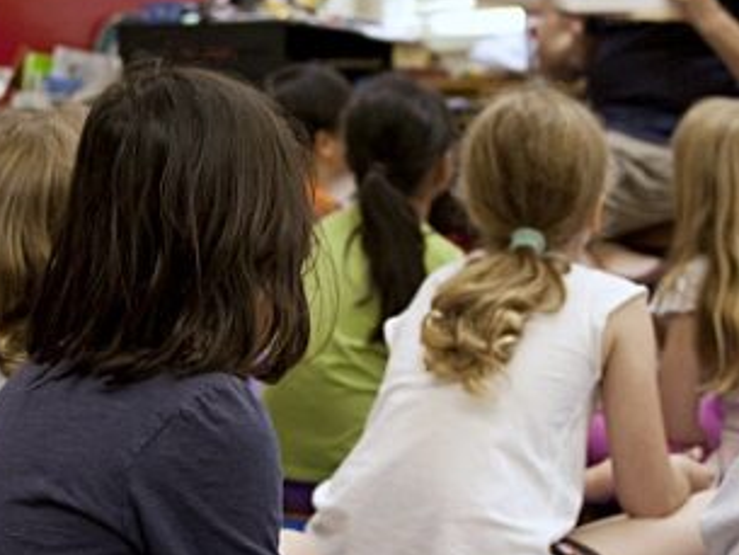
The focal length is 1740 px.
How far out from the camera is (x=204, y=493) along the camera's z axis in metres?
1.17

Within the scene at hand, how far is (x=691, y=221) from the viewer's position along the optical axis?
94.8 inches

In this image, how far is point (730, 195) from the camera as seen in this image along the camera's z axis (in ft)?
7.69

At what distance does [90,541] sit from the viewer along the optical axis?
116 centimetres

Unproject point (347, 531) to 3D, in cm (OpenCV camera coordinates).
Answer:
(-2, 27, 186)

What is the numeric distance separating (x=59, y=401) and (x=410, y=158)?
1376 mm

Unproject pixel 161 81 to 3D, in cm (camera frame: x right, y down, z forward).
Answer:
(-15, -14, 126)

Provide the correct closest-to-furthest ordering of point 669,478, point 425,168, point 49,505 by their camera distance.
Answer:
1. point 49,505
2. point 669,478
3. point 425,168

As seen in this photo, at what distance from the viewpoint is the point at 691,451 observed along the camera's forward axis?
2.56 m

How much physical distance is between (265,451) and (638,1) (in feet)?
7.39

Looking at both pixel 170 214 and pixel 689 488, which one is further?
pixel 689 488

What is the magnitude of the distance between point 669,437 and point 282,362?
1.30 metres

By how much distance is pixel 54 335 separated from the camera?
1.25 meters

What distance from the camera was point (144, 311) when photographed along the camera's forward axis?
48.0 inches

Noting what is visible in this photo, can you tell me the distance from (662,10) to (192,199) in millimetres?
2198

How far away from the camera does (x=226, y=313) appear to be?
1.23 metres

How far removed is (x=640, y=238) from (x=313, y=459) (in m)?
1.07

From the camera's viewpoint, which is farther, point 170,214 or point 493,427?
point 493,427

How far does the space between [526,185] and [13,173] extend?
2.14ft

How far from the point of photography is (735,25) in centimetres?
322

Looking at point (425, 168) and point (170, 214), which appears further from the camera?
point (425, 168)

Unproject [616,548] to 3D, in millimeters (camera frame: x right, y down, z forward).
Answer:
(285, 313, 2037)

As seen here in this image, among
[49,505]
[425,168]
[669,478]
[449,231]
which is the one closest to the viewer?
[49,505]
